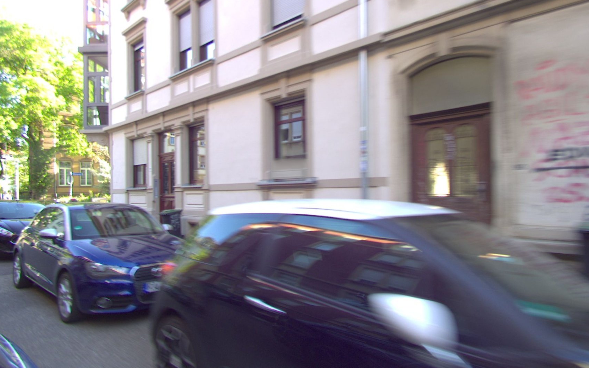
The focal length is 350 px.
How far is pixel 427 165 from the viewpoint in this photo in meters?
5.72

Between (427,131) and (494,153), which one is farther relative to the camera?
(427,131)

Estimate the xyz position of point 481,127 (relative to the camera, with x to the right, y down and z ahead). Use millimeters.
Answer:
(2831, -833, 5250)

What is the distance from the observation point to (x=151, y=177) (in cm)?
1153

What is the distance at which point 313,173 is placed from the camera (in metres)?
7.01

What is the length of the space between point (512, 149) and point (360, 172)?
2406 mm

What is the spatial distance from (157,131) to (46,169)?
1343 inches

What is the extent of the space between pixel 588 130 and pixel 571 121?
0.67 feet

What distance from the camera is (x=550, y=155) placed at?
178 inches

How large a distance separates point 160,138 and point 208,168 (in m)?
3.21

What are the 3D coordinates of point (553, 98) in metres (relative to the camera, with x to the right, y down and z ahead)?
(3.34, -1.08, 4.49)

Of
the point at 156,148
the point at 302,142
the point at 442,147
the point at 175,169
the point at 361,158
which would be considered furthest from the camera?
the point at 156,148

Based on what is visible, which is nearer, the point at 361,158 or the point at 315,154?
the point at 361,158

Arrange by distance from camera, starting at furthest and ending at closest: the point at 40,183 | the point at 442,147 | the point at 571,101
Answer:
the point at 40,183 → the point at 442,147 → the point at 571,101

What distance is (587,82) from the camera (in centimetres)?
428

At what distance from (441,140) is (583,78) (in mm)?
1852

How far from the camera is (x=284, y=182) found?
311 inches

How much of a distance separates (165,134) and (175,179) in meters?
1.53

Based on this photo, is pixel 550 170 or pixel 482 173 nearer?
pixel 550 170

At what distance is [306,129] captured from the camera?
284 inches

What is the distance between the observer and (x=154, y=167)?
37.9 feet

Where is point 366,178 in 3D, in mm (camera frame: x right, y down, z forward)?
(1287, -95, 6148)

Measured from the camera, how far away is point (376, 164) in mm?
6157
